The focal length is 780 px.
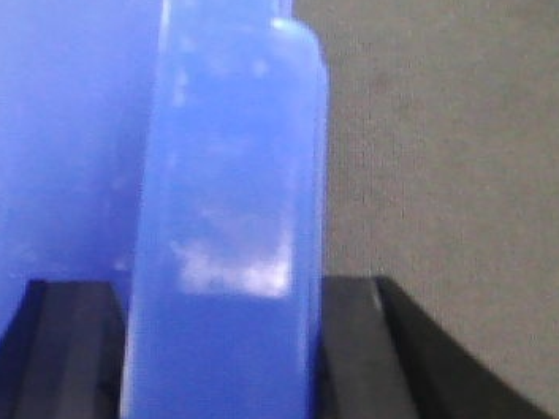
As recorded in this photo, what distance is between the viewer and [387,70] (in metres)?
0.50

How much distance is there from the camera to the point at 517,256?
0.45 meters

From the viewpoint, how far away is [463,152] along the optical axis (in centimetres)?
48.2

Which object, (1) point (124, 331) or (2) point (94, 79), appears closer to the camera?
(1) point (124, 331)

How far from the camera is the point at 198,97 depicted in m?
0.10

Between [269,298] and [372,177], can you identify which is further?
[372,177]

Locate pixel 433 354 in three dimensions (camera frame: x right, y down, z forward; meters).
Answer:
(0.018, 0.017, 0.097)

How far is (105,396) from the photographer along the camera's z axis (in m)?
0.09

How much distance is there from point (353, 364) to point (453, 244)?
0.37 m

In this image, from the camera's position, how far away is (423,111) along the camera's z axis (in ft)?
1.61

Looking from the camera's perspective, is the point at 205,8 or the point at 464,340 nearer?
the point at 205,8

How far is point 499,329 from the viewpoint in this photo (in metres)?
0.44

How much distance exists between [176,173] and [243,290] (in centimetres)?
1.6

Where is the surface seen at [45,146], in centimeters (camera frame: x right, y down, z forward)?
(-8.3, -2.2, 27.2)

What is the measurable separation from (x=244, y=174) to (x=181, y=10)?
2.3 cm

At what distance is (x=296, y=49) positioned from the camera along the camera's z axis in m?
0.10

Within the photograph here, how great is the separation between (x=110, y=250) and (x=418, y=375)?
18.9 cm

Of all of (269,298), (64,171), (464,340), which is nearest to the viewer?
(269,298)

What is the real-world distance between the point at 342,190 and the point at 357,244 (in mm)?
33

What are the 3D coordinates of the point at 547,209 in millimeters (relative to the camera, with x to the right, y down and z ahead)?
(150, -1, 468)

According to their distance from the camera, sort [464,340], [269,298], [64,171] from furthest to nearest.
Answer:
[464,340]
[64,171]
[269,298]

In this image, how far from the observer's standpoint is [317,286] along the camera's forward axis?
3.95 inches
